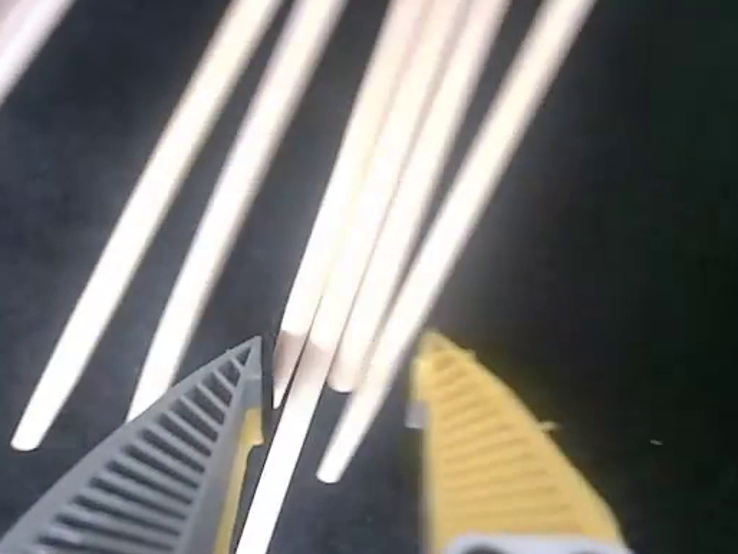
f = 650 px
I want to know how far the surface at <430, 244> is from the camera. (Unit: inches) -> 4.9 inches from the camera.
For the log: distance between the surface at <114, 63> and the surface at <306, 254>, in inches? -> Somewhere around 2.1 inches.
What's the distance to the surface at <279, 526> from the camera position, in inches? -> Maybe 5.5 inches.
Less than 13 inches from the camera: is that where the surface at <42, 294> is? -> Yes.
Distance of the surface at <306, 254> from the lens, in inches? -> 5.1 inches.
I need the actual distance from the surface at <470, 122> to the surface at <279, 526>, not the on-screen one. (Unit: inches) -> Somewhere around 3.6 inches.
